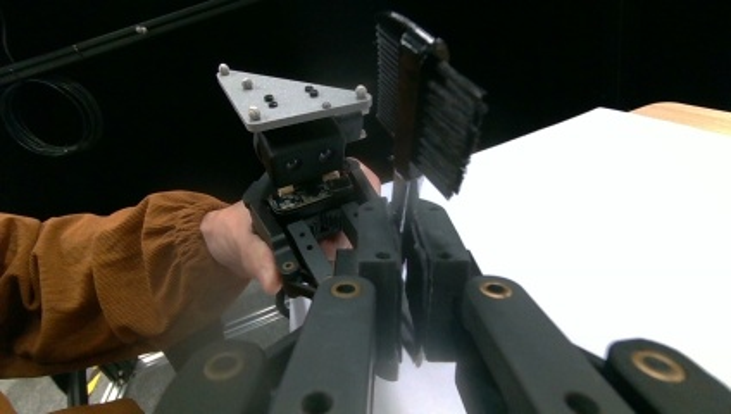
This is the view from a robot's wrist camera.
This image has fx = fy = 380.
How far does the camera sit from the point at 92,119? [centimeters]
Around 102.6 centimeters
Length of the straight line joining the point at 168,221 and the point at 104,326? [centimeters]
Around 11.8 centimeters
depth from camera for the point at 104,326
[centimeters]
Around 32.8 centimeters
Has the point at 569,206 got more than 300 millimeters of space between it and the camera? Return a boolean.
True
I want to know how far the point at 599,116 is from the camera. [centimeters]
Around 53.3 centimeters
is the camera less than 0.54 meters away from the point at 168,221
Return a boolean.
True
